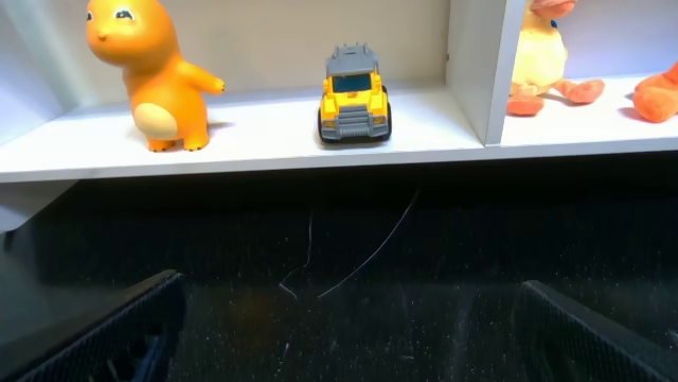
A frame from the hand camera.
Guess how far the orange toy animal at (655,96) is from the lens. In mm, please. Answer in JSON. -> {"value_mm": 277}
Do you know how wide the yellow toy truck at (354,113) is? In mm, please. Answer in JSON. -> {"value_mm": 53}
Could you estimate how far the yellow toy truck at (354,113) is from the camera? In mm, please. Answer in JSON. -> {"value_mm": 279}
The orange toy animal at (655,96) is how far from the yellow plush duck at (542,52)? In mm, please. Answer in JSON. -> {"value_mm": 93}
